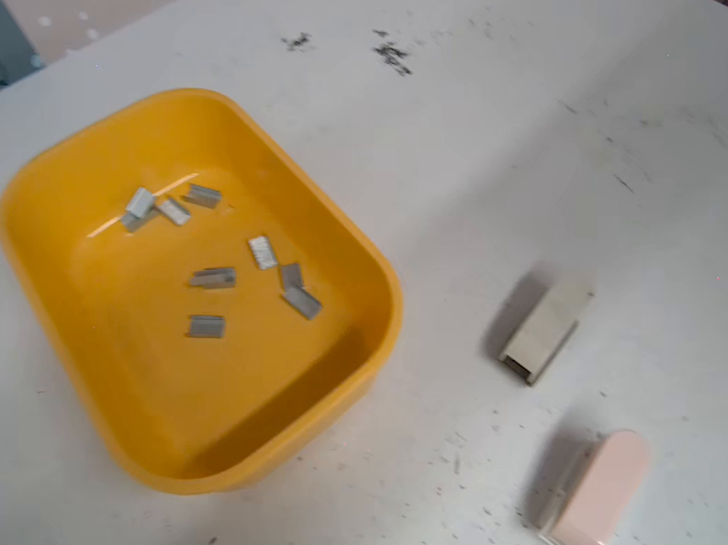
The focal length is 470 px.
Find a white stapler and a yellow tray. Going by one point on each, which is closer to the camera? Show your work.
White stapler: at (544, 327), depth ≈ 27.2 cm
Yellow tray: at (191, 483), depth ≈ 20.8 cm
Compare the depths: 20.8 < 27.2
Answer: yellow tray
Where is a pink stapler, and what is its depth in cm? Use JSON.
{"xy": [598, 497], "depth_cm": 23.1}
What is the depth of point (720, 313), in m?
0.310
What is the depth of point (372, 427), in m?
0.283
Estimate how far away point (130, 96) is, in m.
0.424
